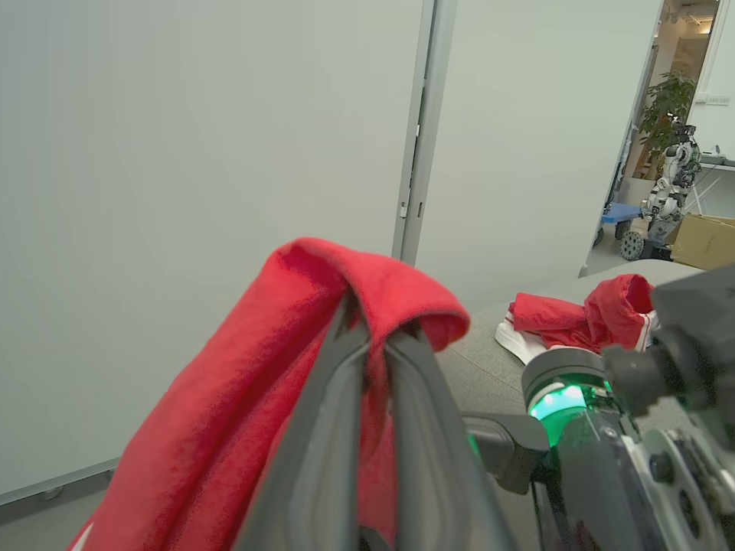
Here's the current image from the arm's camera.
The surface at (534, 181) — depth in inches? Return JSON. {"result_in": 41.5}
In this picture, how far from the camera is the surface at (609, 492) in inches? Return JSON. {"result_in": 4.4}
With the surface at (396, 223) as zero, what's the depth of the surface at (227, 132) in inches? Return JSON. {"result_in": -11.1}
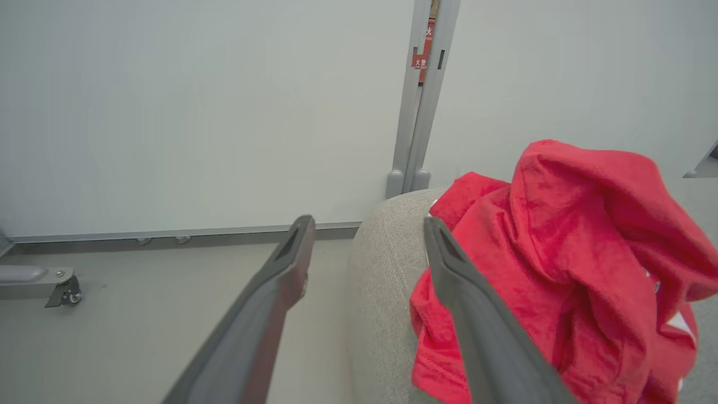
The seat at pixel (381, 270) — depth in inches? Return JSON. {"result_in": 12.4}
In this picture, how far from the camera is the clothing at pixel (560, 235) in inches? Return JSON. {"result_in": 7.0}
